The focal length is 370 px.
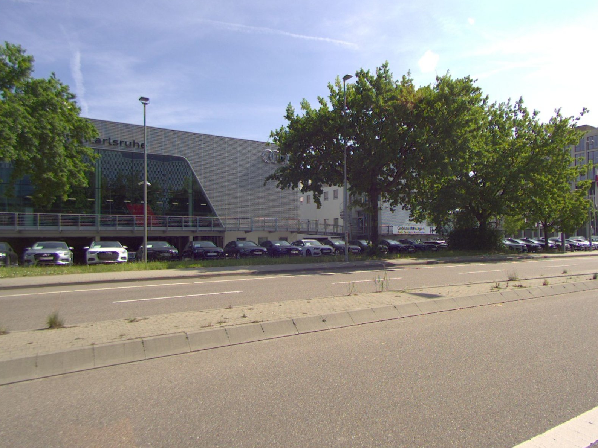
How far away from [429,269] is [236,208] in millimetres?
26910

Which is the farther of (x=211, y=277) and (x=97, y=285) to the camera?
(x=211, y=277)

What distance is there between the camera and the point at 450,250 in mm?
26518

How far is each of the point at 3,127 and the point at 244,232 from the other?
27761 millimetres

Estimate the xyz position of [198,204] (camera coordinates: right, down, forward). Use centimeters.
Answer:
(-1400, -259, 5156)

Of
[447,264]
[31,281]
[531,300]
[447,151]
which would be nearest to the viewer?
[531,300]

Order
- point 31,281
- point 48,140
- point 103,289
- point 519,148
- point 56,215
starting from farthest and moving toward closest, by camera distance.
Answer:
point 56,215 > point 519,148 > point 48,140 > point 31,281 > point 103,289

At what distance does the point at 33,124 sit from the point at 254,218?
88.3 ft

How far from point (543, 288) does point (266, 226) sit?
31394mm

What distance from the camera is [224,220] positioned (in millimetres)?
36317

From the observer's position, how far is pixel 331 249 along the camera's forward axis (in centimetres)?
2519

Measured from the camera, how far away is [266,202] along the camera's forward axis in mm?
40519

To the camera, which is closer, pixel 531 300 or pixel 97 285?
pixel 531 300

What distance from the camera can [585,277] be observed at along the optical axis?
9.79 meters

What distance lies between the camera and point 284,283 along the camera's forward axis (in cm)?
1042

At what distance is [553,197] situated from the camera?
28557 millimetres

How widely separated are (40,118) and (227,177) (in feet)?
81.6

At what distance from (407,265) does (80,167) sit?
15.0 m

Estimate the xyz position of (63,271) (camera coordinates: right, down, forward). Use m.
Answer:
(-9.13, 1.77, 14.38)

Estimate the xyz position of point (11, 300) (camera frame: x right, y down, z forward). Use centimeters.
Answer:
(-651, 167, 841)

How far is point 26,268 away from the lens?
1444 cm

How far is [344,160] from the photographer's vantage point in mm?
21502

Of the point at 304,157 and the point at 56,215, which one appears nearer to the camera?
the point at 304,157
